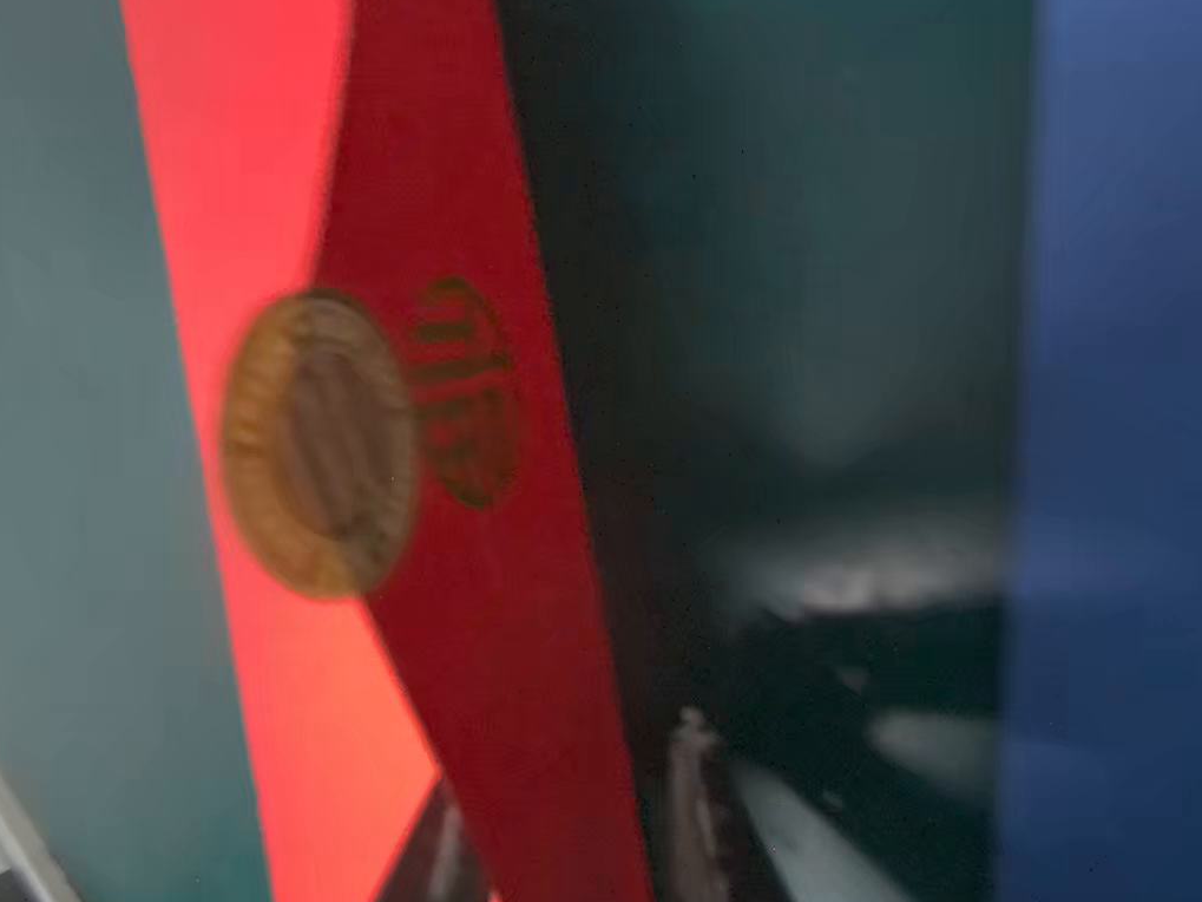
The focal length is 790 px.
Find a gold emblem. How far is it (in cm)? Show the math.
Location: (465, 391)
Opposite edges: (451, 277), (477, 509)
Span in the image = √((477 − 451)² + (509 − 277)²) = 233 px
Real span ≈ 2.3 cm
Distance = focal length × real span / span in the image = 790 × 2.3 / 233 = 7.8 cm
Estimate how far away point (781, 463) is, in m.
0.095
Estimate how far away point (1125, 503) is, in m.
0.074
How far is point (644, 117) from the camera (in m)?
0.102
